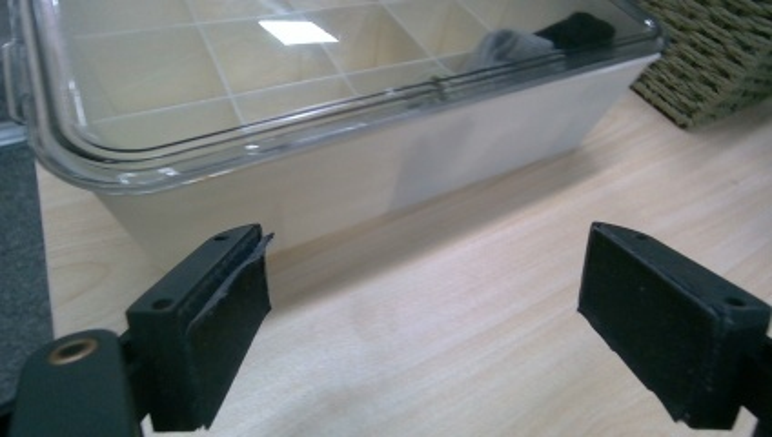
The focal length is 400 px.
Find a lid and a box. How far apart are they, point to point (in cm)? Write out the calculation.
Lid: pixel (182, 88), depth ≈ 23.4 cm
Box: pixel (294, 113), depth ≈ 13.8 cm
Offset across the image ≈ 9.8 cm
Depth offset = 23.4 − 13.8 = 9.6 cm
Straight-line distance = √(offset across the image² + depth offset²) = √(9.8² + 9.6²) = 13.7 cm
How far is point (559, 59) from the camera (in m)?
0.188
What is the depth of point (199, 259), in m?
0.077
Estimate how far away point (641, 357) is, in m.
0.077
